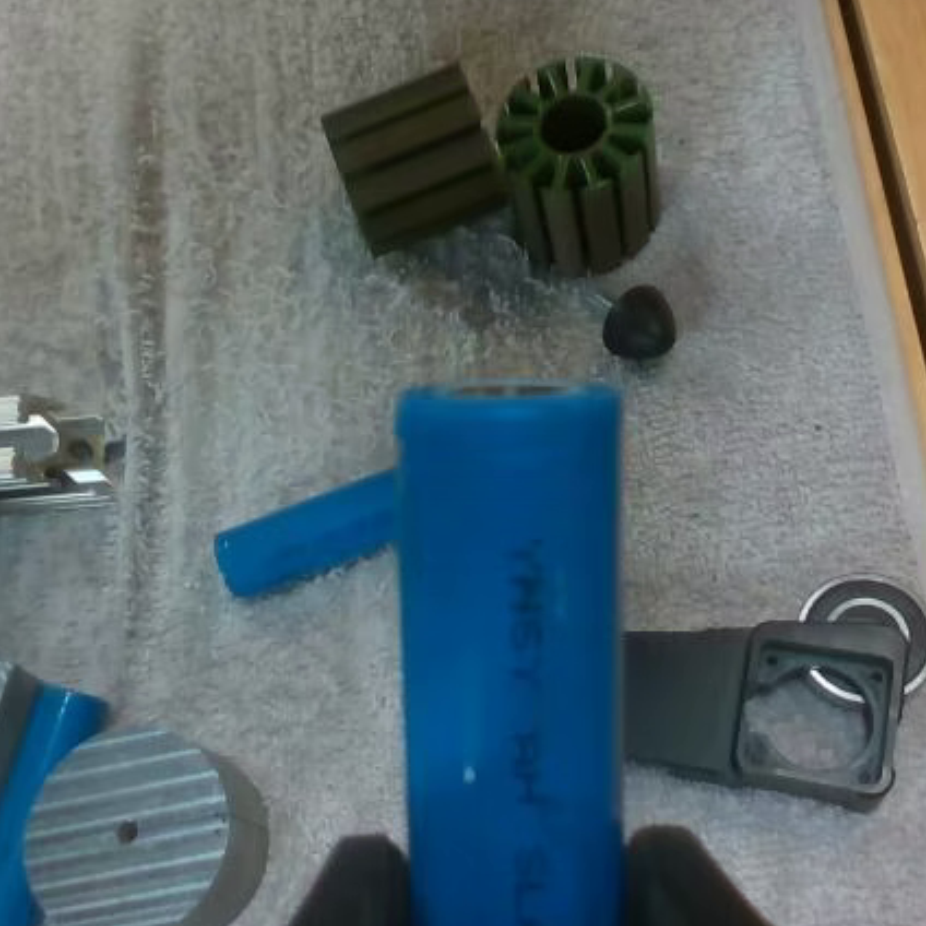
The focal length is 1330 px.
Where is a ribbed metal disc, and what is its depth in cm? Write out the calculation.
Position in the image: (149, 826)
Endpoints: (36, 805), (258, 878)
Size in pixels = sqrt((258 - 36)^2 + (878 - 805)^2) = 234 px
True size ≈ 5.4 cm
Distance = focal length * true size / size in pixels = 1330 * 5.4 / 234 = 30.7 cm
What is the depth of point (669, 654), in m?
0.313
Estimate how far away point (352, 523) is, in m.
0.339
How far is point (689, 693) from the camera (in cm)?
30.8
